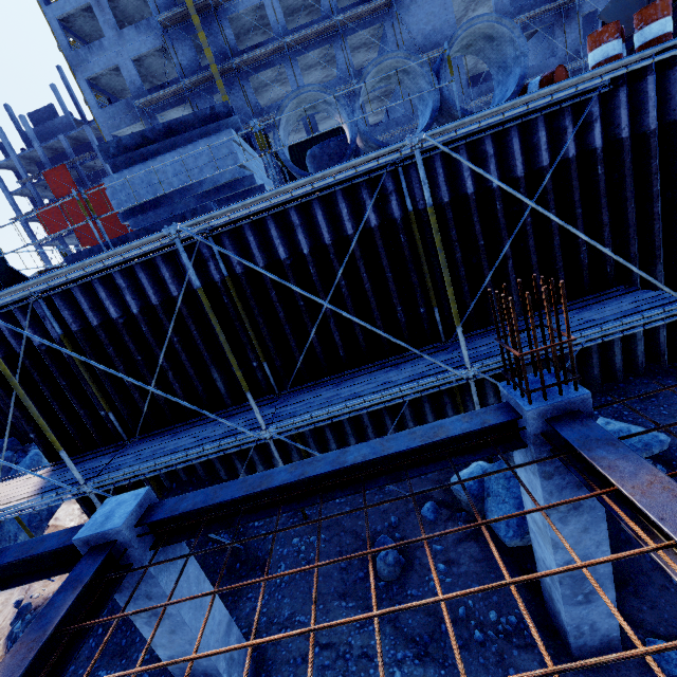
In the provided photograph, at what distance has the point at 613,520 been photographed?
5320 mm

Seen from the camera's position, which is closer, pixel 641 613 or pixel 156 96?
pixel 641 613

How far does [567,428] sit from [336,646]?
15.6 ft

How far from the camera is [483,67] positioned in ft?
104

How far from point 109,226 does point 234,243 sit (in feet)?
183

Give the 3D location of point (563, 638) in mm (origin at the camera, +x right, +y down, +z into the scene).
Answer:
(2999, 4001, 4516)

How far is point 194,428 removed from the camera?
7848 millimetres

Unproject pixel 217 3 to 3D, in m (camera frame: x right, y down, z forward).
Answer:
(-8.71, -24.08, 24.34)

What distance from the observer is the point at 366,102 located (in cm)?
2975

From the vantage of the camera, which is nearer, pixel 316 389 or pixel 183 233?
pixel 183 233

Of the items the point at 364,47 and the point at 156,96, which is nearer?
the point at 156,96

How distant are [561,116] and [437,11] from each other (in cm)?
2745

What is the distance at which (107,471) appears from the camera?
7.25 meters

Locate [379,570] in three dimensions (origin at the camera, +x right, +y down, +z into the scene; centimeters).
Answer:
(69, 395, 575)

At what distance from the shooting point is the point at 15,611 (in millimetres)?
7527

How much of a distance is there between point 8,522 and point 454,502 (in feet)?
42.4

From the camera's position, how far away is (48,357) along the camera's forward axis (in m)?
7.80

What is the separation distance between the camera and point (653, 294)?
21.3 ft

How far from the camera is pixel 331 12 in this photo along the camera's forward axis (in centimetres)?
2497

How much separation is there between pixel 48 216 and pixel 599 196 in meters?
66.4

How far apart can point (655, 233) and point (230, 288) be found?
29.3ft

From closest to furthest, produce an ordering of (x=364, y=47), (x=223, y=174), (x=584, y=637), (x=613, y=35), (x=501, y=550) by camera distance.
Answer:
(x=584, y=637)
(x=501, y=550)
(x=613, y=35)
(x=223, y=174)
(x=364, y=47)

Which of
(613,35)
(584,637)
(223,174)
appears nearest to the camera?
(584,637)
